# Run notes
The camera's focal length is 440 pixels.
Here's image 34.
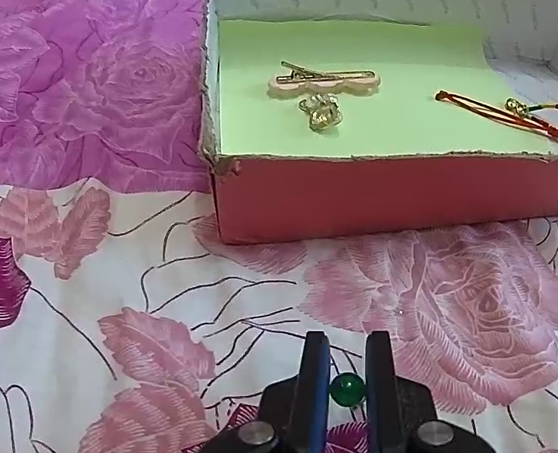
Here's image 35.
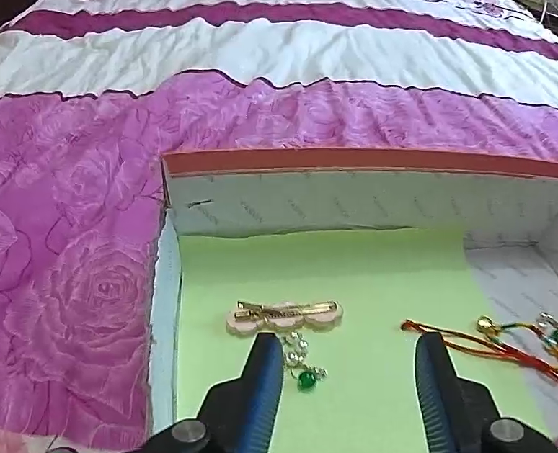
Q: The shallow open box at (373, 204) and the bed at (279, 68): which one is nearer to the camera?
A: the shallow open box
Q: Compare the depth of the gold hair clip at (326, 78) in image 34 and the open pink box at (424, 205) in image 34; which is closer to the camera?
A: the open pink box
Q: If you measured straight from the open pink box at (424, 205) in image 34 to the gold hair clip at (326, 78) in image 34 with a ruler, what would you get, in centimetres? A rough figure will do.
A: ~11 centimeters
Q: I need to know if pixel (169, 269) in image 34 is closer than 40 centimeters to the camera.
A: yes
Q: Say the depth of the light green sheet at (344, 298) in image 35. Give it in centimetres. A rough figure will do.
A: ~26 centimeters
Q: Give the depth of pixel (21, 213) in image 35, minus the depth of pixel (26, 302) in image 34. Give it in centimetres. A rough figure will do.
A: 14 centimeters
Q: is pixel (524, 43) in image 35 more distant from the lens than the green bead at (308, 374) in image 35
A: yes
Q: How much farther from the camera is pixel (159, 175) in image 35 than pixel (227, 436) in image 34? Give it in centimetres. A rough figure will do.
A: 27 centimeters
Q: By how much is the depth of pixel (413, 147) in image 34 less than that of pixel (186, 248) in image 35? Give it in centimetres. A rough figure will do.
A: 5 centimeters
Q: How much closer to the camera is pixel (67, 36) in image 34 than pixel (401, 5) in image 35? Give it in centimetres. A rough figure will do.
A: 66 centimeters
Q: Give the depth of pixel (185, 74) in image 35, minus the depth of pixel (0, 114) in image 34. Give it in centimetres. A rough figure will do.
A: 25 centimeters
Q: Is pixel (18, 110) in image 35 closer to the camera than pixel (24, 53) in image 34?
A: no
